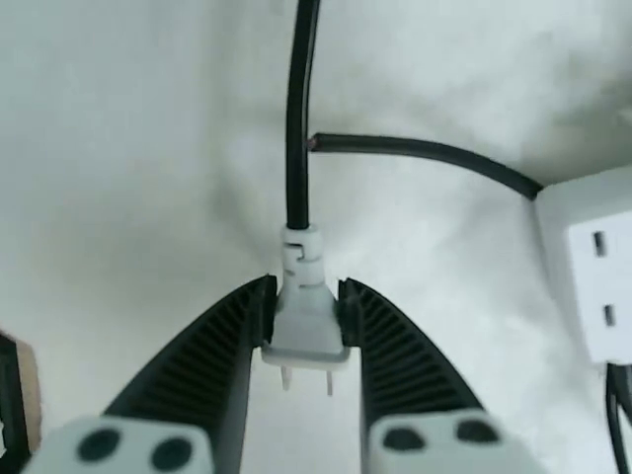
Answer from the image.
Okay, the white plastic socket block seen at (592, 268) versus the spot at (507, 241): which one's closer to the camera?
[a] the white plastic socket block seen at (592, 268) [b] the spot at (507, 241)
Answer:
a
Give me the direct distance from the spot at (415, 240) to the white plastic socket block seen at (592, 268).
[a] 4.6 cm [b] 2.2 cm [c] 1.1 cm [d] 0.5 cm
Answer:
a
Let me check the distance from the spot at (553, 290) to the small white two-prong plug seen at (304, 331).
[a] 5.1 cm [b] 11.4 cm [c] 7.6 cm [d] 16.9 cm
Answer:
c
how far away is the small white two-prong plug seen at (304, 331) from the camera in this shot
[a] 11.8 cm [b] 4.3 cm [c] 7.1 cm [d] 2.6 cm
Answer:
a
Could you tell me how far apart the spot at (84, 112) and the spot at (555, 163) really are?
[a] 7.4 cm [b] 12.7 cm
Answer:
b
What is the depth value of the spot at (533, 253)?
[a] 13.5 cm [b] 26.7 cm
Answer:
a
